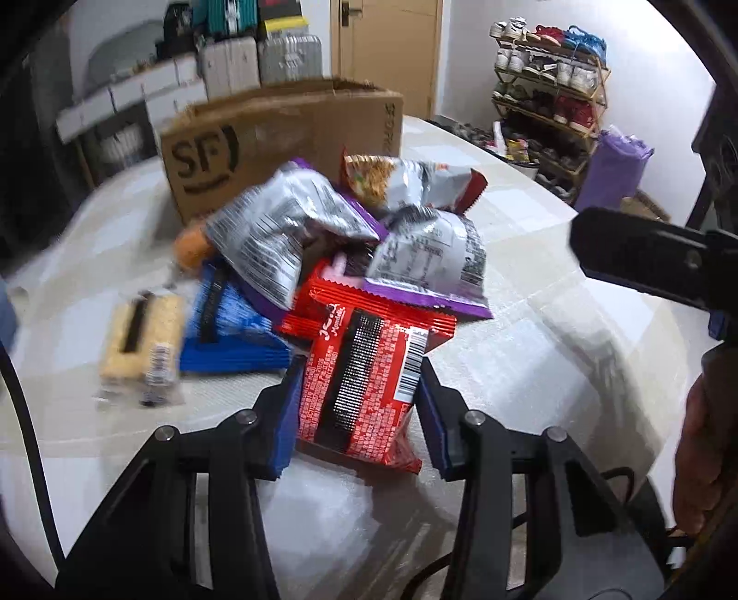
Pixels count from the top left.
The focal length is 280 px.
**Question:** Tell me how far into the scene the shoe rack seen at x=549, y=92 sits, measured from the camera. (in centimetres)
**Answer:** 110.8

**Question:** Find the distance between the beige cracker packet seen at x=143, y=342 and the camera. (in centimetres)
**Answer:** 12.6

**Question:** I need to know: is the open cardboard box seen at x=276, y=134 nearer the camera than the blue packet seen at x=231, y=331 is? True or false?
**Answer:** False.

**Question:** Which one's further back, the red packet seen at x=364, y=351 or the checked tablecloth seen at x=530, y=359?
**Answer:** checked tablecloth

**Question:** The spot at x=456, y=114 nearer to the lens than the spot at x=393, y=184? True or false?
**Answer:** False.

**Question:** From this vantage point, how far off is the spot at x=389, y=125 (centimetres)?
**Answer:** 20.6

